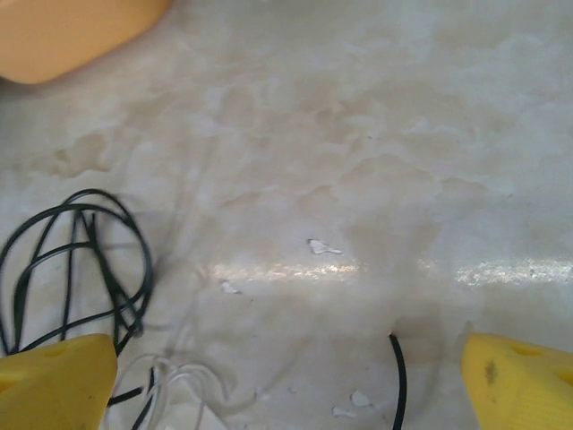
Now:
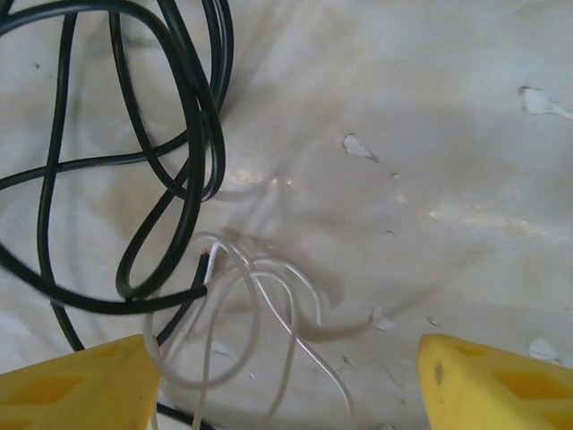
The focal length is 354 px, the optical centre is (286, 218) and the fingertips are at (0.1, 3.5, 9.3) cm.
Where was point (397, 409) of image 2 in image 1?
out of view
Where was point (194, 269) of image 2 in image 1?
[147, 378]
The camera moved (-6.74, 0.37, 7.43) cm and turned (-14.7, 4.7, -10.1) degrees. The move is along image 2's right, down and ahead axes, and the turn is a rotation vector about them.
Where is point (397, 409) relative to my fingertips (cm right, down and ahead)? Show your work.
In image 1: out of view, so can't triangulate
Estimated depth ~ 11.2 cm
Right of the camera = (x - centre x) * depth / focal length = (397 - 286) * 11.2 / 354 = 3.5 cm
Down from the camera = (y - centre y) * depth / focal length = (409 - 218) * 11.2 / 354 = 6.0 cm
From the fingertips = (right, down, depth) - fingertips = (3.5, 6.0, 11.2) - (0.1, 3.5, 9.3) = (3.4, 2.5, 1.9) cm
If I closed now, would that point be between the fingertips? no
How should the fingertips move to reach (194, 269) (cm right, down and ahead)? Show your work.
In image 1: (147, 378)
Lens distortion: small
Without the rotation = (147, 378) rotated by (14.7, -4.7, 10.1) degrees = (106, 255)
Parallax in x = 106 - 194 = -88 px
Pixels from centre = 106 - 286 = -180 px
Depth = (focal length * move right - pixels from centre * move ahead) / parallax = (354 * (-6.74) - (-180) * 7.43) / (-88) = (-2385.96 - (-1337.4)) / (-88) = -1048.56 / (-88) = 11.9 cm
Right of the camera = (x - centre x) * depth / focal length = (194 - 286) * 11.9 / 354 = -3.1 cm
Down from the camera = (y - centre y) * depth / focal length = (269 - 218) * 11.9 / 354 = 1.7 cm
From the fingertips = (right, down, depth) - fingertips = (-3.1, 1.7, 11.9) - (0.1, 3.5, 9.3) = (-3.2, -1.8, 2.6) cm
If I closed now, would that point be between the fingertips? no
